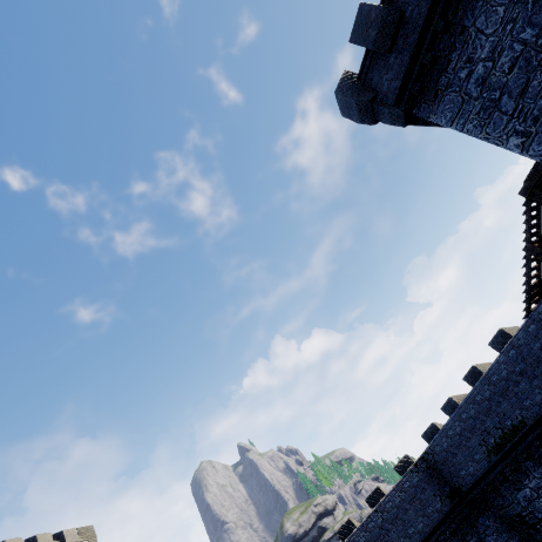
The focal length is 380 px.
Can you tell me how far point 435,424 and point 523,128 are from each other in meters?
20.4

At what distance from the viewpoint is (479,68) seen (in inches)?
480

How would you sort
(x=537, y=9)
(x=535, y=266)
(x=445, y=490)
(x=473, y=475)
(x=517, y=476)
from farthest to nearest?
(x=445, y=490) → (x=473, y=475) → (x=517, y=476) → (x=535, y=266) → (x=537, y=9)

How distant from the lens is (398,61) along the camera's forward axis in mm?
13732

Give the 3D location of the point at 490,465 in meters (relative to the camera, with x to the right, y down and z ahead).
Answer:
(10.66, 9.35, 18.10)

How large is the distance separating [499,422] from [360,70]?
16.9 m

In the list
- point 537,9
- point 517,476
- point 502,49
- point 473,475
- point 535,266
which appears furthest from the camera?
point 473,475

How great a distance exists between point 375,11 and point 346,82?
106 inches

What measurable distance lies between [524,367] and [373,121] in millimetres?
12342

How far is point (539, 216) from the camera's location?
53.9 feet

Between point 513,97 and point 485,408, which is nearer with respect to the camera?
point 513,97

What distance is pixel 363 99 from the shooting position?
14713mm

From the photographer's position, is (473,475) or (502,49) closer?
(502,49)

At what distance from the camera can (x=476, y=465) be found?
1873cm

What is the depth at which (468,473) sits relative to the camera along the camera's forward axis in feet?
63.0

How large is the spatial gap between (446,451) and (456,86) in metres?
17.7

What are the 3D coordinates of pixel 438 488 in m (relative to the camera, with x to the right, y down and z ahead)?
(9.10, 11.76, 20.39)

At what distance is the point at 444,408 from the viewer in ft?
79.9

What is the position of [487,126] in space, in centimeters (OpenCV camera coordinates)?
(727, -487, 1237)

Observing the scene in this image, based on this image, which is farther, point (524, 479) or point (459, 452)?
point (459, 452)

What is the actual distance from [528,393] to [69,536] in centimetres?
3704

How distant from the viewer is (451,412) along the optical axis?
24.0m

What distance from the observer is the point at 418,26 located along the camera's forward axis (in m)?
12.9
